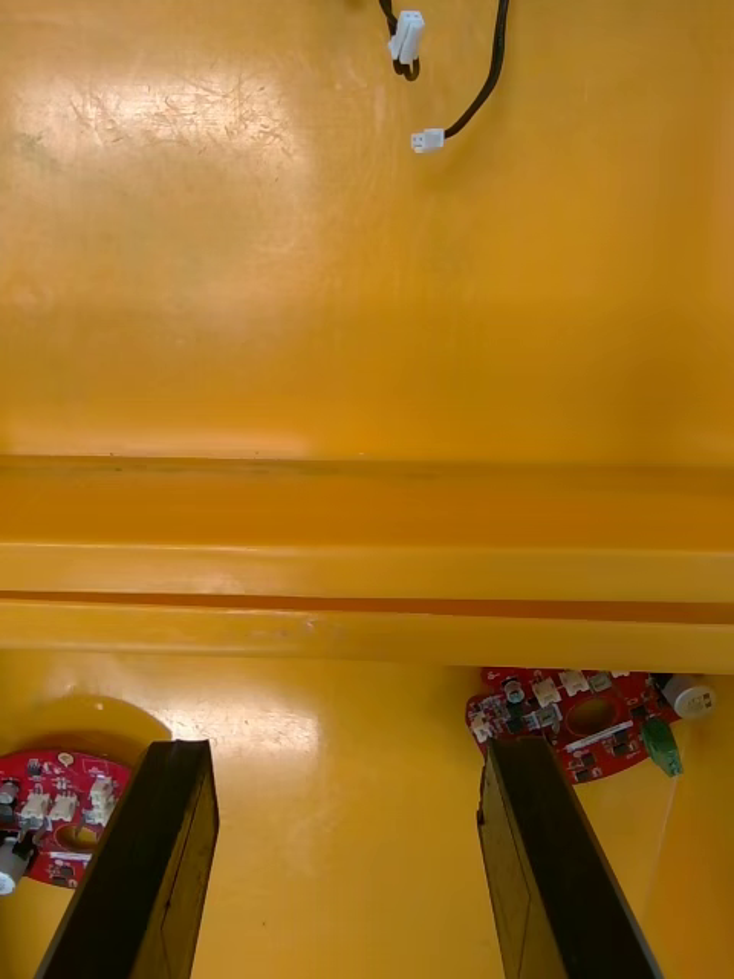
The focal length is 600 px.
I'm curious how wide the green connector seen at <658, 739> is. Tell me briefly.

About 1.1cm.

